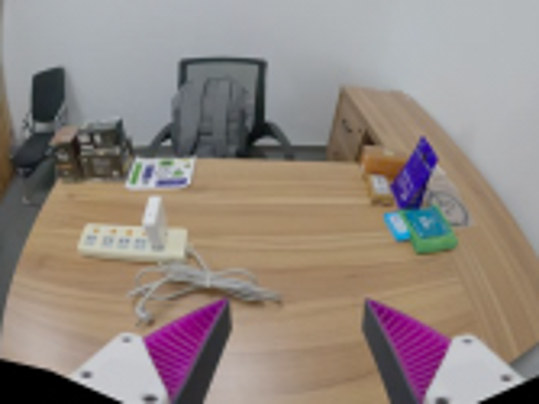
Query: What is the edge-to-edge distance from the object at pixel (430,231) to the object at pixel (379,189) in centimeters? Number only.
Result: 5.3
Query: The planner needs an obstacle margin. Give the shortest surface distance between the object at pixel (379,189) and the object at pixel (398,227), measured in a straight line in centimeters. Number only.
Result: 5.2
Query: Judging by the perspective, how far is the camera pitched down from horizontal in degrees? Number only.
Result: 44
